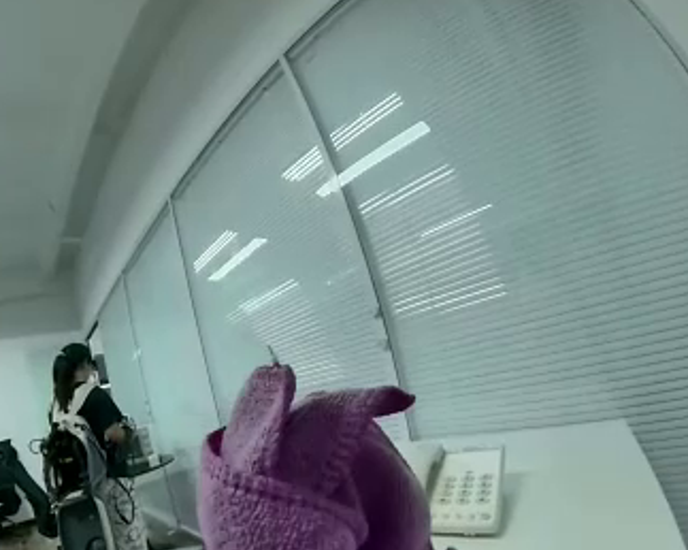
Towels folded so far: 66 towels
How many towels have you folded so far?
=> 66 towels
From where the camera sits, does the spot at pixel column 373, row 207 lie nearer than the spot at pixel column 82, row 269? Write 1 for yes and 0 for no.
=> 1
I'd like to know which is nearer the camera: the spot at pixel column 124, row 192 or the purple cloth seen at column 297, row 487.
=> the purple cloth seen at column 297, row 487
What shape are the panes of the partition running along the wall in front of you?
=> They are tall, four-sided panels.
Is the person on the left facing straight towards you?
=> No, the person is turned away from you.
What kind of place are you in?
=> An indoor office space
